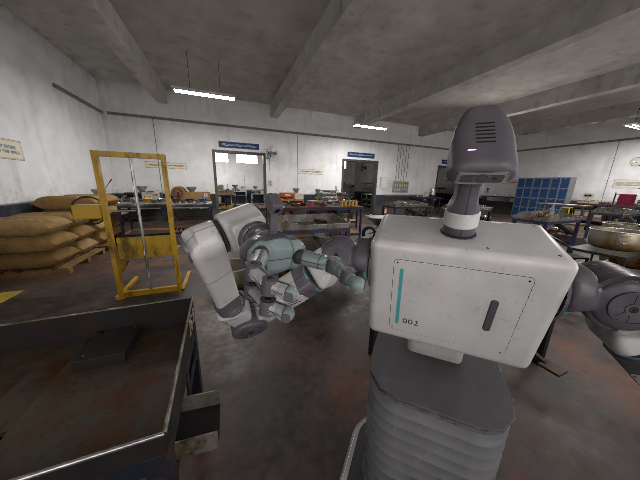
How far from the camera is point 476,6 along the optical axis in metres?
3.425

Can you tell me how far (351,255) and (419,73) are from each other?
22.125 feet

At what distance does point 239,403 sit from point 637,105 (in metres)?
12.347

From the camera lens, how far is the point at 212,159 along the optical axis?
764.4 cm

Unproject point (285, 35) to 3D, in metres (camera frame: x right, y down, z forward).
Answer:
(-0.627, -3.716, 4.201)

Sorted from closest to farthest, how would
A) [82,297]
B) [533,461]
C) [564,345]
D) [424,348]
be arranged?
[424,348] → [533,461] → [564,345] → [82,297]

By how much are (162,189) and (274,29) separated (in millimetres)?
5724

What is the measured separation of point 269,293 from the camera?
218 mm

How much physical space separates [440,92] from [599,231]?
436.0 centimetres

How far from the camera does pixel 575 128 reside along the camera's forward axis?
9369mm

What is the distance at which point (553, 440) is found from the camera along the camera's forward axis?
1220 mm

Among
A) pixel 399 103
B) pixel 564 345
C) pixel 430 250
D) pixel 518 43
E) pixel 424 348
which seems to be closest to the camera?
pixel 430 250

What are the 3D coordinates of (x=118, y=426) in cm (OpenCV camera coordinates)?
(-51.1, 47.3, 58.6)

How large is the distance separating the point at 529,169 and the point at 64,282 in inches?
621.56

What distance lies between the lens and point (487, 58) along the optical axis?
4.501 meters

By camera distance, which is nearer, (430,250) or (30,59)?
(430,250)

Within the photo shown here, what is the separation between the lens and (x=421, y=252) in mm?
468

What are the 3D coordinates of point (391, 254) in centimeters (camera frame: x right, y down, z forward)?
(15.3, 3.1, 49.5)

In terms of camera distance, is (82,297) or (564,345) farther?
(82,297)

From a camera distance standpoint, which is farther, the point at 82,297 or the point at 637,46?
the point at 637,46

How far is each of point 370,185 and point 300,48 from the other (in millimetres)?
9459

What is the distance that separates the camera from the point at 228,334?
200.7 centimetres

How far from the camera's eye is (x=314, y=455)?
112.7cm
